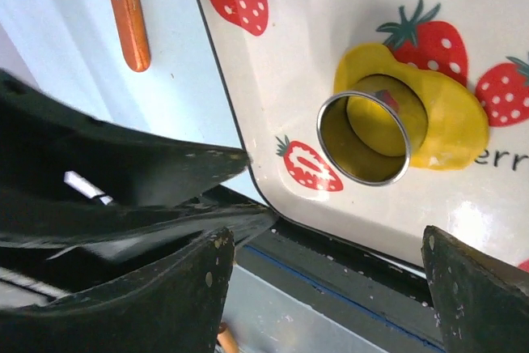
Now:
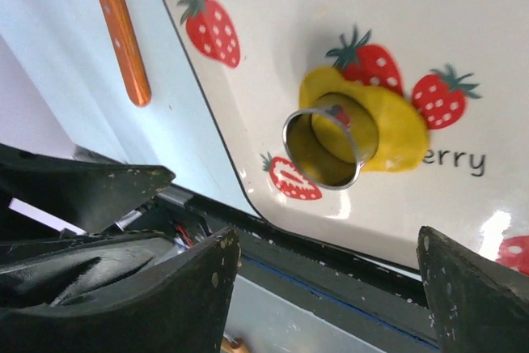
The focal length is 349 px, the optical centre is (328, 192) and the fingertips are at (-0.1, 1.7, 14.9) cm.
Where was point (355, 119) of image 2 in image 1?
[405, 107]
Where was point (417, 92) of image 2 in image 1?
[484, 82]
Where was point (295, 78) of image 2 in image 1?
[334, 53]
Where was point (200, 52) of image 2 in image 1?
[218, 13]
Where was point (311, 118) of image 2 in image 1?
[347, 103]
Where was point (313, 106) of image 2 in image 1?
[355, 88]
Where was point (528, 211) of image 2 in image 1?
out of view
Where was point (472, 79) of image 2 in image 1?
out of view
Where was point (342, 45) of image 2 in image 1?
[400, 19]
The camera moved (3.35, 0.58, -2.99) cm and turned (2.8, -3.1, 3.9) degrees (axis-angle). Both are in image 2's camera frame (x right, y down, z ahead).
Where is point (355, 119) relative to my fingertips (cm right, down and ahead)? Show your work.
Same point in image 1: (405, 107)
Lens distortion: small
Corrected for the turn = (405, 107) rotated by (-2.8, 3.1, -3.9) degrees = (419, 118)
Shift in x = 419 - 355 = 64 px
Pixels from centre = 419 - 328 = 91 px
Depth = (focal length · move right - pixels from centre · move ahead) / shift = (349 · 3.35 - 91 · (-2.99)) / 64 = (1169.15 - (-272.09)) / 64 = 1441.24 / 64 = 22.5 cm
Right of the camera = (x - centre x) · depth / focal length = (355 - 328) · 22.5 / 349 = 1.7 cm
Down from the camera = (y - centre y) · depth / focal length = (119 - 192) · 22.5 / 349 = -4.7 cm
From the fingertips = (right, down, depth) - fingertips = (1.7, -4.7, 22.5) - (-0.1, 1.7, 14.9) = (1.8, -6.4, 7.6) cm
Between the fingers? no
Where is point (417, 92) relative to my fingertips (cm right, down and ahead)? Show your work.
Same point in image 1: (484, 82)
Lens distortion: small
Corrected for the turn = (484, 82) rotated by (-2.8, 3.1, -3.9) degrees = (497, 87)
Shift in x = 497 - 417 = 80 px
Pixels from centre = 497 - 328 = 169 px
Depth = (focal length · move right - pixels from centre · move ahead) / shift = (349 · 3.35 - 169 · (-2.99)) / 80 = (1169.15 - (-505.31)) / 80 = 1674.46 / 80 = 20.9 cm
Right of the camera = (x - centre x) · depth / focal length = (417 - 328) · 20.9 / 349 = 5.3 cm
Down from the camera = (y - centre y) · depth / focal length = (92 - 192) · 20.9 / 349 = -6.0 cm
From the fingertips = (right, down, depth) - fingertips = (5.3, -6.0, 20.9) - (-0.1, 1.7, 14.9) = (5.4, -7.7, 6.0) cm
Between the fingers? no
